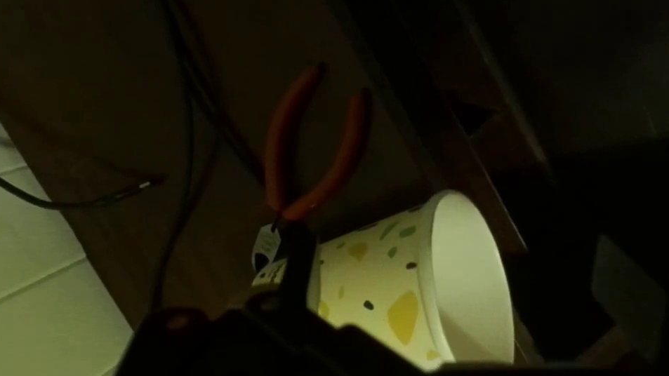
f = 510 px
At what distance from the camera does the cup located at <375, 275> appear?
21.7 cm or so.
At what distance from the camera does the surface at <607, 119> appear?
44.2 cm or so.
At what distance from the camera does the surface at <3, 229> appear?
38.1 cm or so.
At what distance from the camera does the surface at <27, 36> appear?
35.8 cm or so.
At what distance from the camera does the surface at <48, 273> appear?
39.0 cm or so.
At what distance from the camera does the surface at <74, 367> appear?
37.7 cm or so.
